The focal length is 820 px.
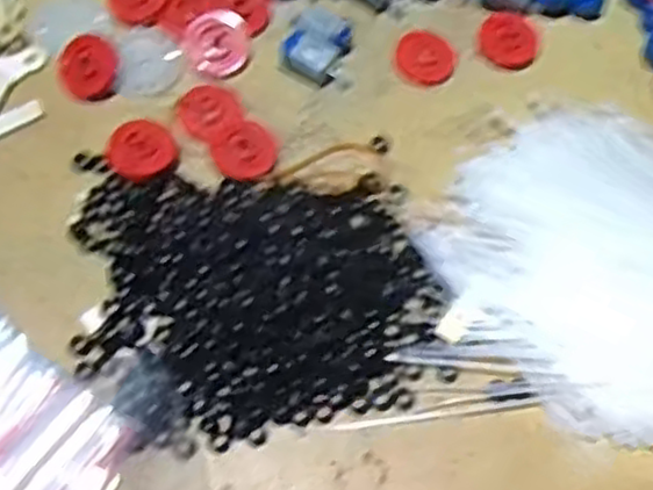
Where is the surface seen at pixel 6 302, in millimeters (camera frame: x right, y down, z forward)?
(-141, 25, 362)

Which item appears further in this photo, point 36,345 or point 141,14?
point 141,14

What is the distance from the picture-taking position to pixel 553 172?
1.291ft

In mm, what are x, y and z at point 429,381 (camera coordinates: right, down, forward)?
(45, 59, 356)

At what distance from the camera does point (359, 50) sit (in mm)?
430

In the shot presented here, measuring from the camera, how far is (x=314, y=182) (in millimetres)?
393

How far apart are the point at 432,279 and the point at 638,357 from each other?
0.094 m

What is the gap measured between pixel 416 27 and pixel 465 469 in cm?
23.1

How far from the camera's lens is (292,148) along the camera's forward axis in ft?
1.329

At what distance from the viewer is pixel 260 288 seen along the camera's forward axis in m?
0.349

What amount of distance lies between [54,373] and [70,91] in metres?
0.144

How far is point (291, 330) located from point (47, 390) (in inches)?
4.19

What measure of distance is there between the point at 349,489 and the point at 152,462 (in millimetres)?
81

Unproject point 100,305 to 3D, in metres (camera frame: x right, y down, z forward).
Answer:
(-0.100, 0.027, 0.361)

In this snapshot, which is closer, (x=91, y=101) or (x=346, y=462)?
(x=346, y=462)

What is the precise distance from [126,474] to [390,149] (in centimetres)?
19.6

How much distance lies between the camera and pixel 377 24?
1.434 ft

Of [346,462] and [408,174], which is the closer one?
[346,462]

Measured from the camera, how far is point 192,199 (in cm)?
38.3

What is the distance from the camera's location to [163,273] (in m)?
0.360

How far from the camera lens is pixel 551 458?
343 millimetres
